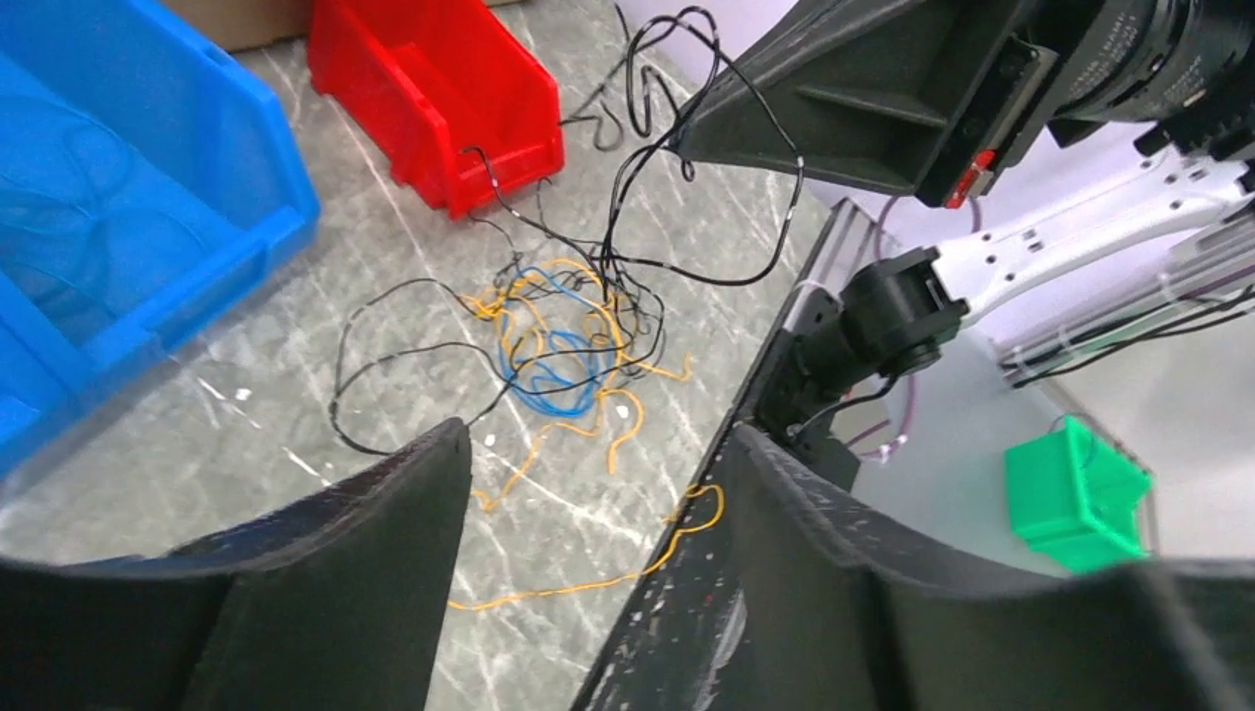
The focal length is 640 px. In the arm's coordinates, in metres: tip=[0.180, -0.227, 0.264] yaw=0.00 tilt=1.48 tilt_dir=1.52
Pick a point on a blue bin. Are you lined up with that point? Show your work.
Blue bin: pixel (159, 200)
Going straight down, the gripper lands at: (386, 621)
Offset right in the picture ≈ -0.179 m
Offset up in the picture ≈ 0.212 m
Picture right, in the arm's axes = (cos(yaw), sin(yaw)) = (cos(0.00), sin(0.00)) = (1.000, 0.000)
Picture up, in the arm's axes = (-sin(yaw), cos(yaw)) = (0.000, 1.000)
Move = offset right * picture right + offset up * picture up = -0.179 * (1.000, 0.000) + 0.212 * (0.000, 1.000) = (-0.179, 0.212) m
Target = tip + move = (0.180, -0.227) + (-0.179, 0.212) = (0.001, -0.015) m
Length of the move = sqrt((-0.179)^2 + 0.212^2) = 0.277 m
Lined up (within 0.02 m)? 0.277 >= 0.02, so no
